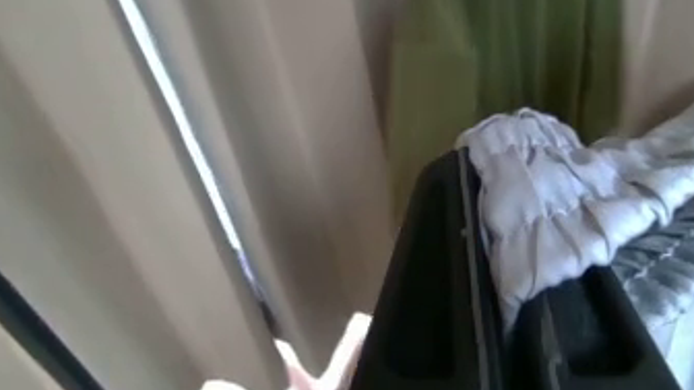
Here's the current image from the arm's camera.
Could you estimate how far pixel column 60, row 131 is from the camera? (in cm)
70.4
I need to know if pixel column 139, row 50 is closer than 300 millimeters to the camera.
No
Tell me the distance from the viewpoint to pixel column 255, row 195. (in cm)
79.2
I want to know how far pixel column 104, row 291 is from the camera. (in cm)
85.0
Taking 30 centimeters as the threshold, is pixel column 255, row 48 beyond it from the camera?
Yes
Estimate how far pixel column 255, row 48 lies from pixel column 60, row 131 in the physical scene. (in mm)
208
